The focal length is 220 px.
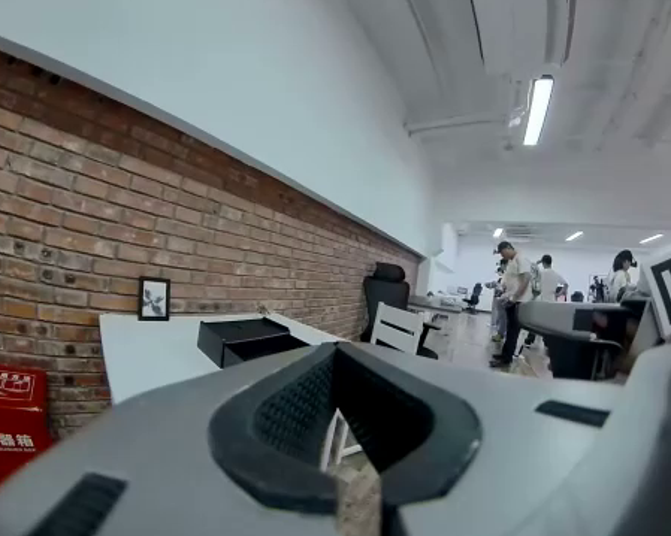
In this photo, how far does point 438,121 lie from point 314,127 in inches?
72.66

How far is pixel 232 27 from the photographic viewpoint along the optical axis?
53.3 cm

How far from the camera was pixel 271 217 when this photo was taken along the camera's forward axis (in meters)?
1.083

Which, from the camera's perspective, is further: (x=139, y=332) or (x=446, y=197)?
(x=446, y=197)

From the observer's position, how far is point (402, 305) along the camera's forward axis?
2.041 metres

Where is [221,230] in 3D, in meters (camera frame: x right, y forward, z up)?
(-0.480, 0.877, 0.146)

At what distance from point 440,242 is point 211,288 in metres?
3.428

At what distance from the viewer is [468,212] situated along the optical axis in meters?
3.167

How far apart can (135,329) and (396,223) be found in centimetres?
211.5

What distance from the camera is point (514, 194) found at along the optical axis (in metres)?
2.767

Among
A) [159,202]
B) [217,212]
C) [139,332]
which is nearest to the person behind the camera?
[139,332]

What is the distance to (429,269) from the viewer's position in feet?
11.365

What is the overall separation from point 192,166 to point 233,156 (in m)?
0.173

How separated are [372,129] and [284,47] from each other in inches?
38.76

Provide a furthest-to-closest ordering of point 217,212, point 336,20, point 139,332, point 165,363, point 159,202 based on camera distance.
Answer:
point 336,20 → point 217,212 → point 159,202 → point 139,332 → point 165,363

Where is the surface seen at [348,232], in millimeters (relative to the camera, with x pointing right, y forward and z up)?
(104, 1709, 273)

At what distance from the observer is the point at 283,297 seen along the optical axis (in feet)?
4.042

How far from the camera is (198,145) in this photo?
2.330 ft

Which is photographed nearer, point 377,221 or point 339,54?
point 339,54

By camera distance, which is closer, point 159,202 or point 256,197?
point 159,202

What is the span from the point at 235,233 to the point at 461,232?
5.575m

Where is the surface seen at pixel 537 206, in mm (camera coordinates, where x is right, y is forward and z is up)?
(2994, 2599, 777)

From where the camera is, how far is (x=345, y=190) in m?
1.362
